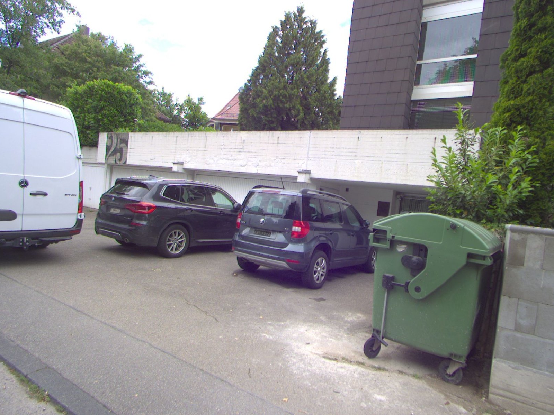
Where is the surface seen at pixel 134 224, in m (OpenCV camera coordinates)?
(-2.78, 0.33, 6.83)

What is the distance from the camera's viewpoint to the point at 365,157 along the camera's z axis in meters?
8.96

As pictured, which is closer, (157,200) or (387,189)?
(157,200)

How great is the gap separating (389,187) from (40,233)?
8217 mm

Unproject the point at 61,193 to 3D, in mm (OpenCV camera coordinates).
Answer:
(-3627, -217, 5941)

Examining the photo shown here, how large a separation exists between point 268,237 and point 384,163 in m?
4.33

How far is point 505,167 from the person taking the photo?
4342 mm

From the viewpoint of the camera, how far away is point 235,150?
11.5 meters

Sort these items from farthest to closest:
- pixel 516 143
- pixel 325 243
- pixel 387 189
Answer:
pixel 387 189, pixel 325 243, pixel 516 143

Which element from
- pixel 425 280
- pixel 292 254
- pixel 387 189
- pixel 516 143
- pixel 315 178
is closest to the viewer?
pixel 425 280

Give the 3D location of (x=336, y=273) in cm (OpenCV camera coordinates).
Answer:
(133, 142, 751)

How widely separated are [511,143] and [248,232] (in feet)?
13.8

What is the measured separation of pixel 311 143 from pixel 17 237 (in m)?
7.04

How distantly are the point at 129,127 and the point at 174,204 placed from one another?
11111mm

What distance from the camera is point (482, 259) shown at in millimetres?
2726

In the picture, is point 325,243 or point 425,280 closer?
point 425,280

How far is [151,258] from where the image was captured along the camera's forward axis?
23.6ft

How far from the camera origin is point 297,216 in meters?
5.63

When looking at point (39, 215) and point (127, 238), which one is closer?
point (39, 215)

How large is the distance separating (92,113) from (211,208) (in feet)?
37.9

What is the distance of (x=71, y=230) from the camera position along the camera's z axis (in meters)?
6.12

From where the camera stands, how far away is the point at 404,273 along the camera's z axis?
10.2ft

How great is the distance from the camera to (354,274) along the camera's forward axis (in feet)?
24.9
